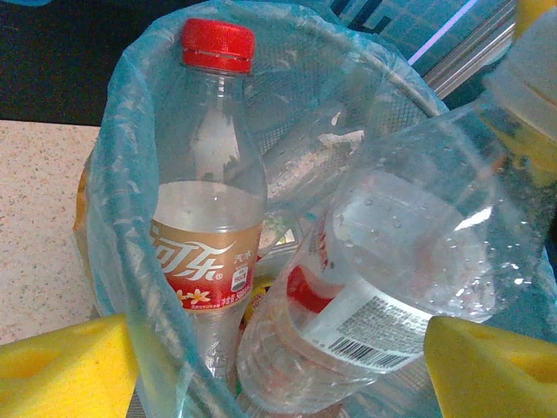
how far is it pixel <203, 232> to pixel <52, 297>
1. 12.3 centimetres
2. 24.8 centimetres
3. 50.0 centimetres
2
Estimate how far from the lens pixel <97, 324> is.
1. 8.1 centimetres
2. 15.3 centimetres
1
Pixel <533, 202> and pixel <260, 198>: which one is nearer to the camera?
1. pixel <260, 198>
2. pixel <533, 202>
2
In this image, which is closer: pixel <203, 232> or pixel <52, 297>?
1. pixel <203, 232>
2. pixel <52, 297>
1
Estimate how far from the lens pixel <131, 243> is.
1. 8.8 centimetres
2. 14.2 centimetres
1
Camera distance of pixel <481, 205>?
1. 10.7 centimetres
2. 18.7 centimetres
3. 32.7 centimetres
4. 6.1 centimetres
1
